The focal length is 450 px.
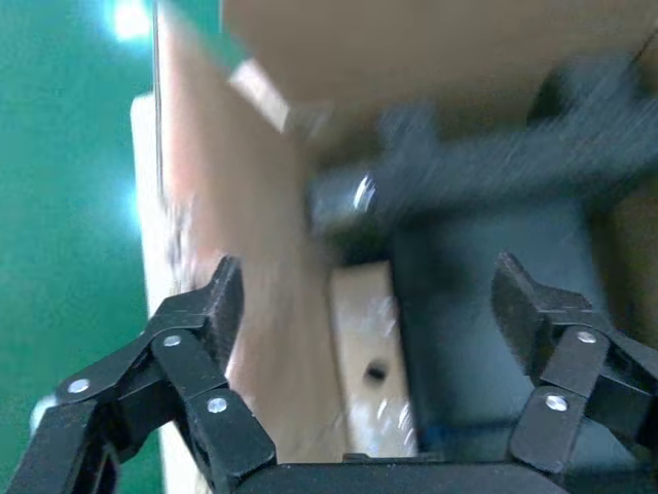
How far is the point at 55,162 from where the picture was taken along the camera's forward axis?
439mm

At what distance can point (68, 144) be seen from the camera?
1.438 ft

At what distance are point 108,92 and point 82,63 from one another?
4.5 cm

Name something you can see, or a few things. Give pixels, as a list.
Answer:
- box (372, 372)

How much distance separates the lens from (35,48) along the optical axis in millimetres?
458

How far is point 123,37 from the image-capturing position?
17.10 inches

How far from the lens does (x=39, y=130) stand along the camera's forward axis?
17.61 inches

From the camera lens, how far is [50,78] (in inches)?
17.72

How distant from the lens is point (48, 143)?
44.3cm

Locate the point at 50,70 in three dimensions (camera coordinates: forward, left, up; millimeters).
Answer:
(451, 278, 176)

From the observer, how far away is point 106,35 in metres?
0.44

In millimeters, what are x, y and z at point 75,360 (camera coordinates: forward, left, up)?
(411, 232, -104)
